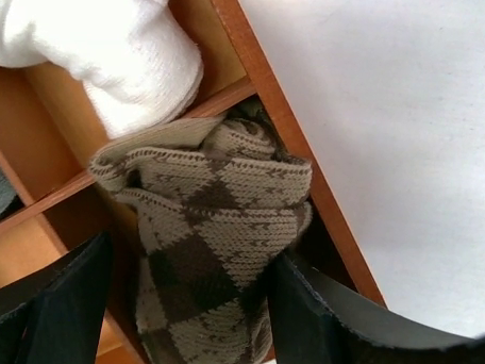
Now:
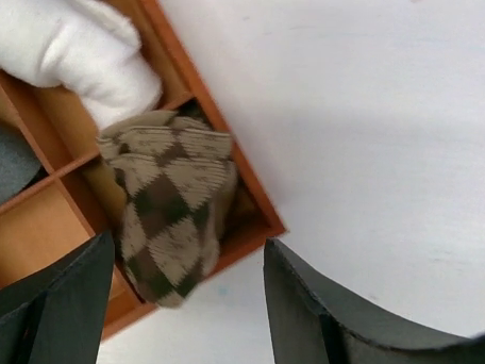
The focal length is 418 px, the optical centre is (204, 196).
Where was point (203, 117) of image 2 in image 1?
[266, 123]
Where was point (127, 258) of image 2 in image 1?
[141, 329]
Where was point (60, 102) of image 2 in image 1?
[54, 83]
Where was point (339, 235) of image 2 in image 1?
[449, 280]
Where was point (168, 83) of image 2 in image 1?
[215, 56]
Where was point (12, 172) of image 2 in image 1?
out of view
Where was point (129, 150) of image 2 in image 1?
[141, 183]
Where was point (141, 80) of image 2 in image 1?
[169, 60]
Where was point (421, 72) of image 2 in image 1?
out of view
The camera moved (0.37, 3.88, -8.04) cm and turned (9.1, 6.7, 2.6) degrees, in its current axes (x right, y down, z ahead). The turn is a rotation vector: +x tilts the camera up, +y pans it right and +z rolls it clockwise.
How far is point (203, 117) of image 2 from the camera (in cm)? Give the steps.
In image 1: (266, 123)
Lens distortion: small
With the camera's turn undone = (266, 123) rotated by (-9.1, -6.7, -2.6) degrees = (214, 189)
Disparity in y = 189 - 117 = 72 px
Pixels from centre = 189 - 196 = -7 px
Depth = (focal length * move down - pixels from centre * move ahead) / disparity = (418 * 3.88 - (-7) * (-8.04)) / 72 = (1621.84 - 56.28) / 72 = 1565.56 / 72 = 21.7 cm
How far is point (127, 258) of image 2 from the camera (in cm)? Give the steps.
In image 1: (141, 329)
Lens distortion: small
With the camera's turn undone = (141, 329) rotated by (-9.1, -6.7, -2.6) degrees = (92, 416)
Disparity in y = 416 - 258 = 158 px
Pixels from centre = 416 - 196 = 220 px
Depth = (focal length * move down - pixels from centre * move ahead) / disparity = (418 * 3.88 - 220 * (-8.04)) / 158 = (1621.84 - (-1768.8)) / 158 = 3390.64 / 158 = 21.5 cm
